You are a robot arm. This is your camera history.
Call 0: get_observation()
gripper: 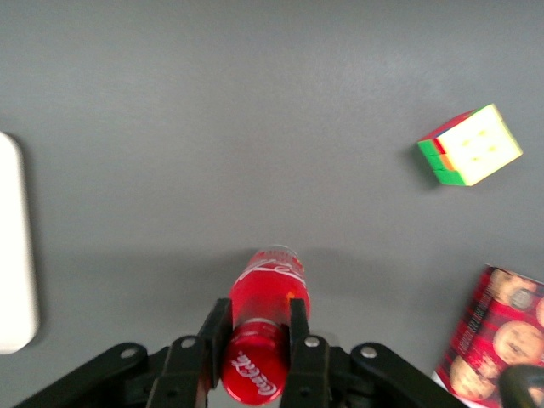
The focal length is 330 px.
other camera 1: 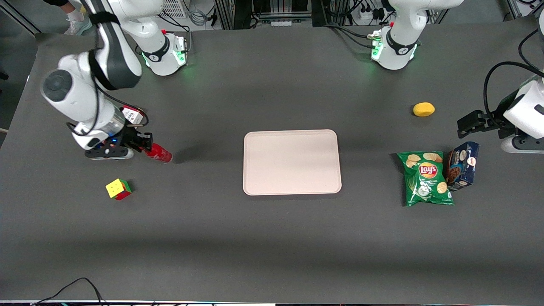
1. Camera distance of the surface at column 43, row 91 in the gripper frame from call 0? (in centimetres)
37.0
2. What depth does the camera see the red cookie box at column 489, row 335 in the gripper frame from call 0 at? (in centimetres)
34.1
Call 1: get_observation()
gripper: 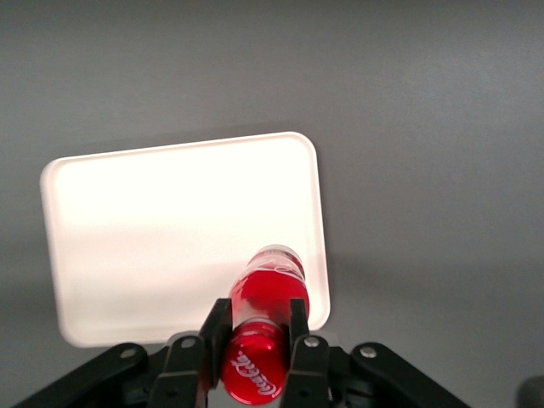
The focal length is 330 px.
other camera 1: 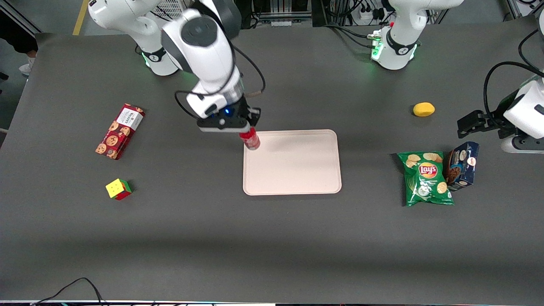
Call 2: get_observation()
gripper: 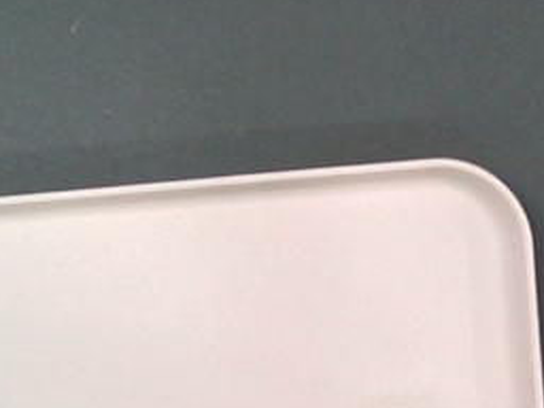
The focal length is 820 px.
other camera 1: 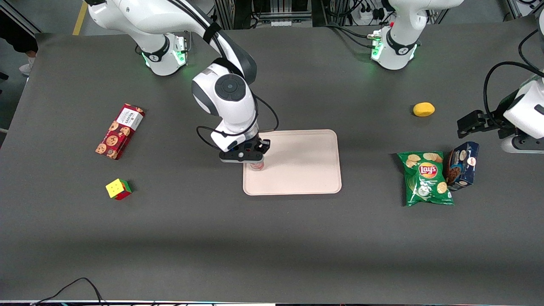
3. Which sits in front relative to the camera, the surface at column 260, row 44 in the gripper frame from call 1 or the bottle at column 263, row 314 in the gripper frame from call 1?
bottle at column 263, row 314 in the gripper frame from call 1
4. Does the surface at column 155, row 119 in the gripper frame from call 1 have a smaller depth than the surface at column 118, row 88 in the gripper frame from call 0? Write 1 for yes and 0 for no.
0
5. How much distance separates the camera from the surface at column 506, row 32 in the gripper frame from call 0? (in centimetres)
34.5
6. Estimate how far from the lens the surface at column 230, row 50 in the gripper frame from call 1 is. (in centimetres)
44.3
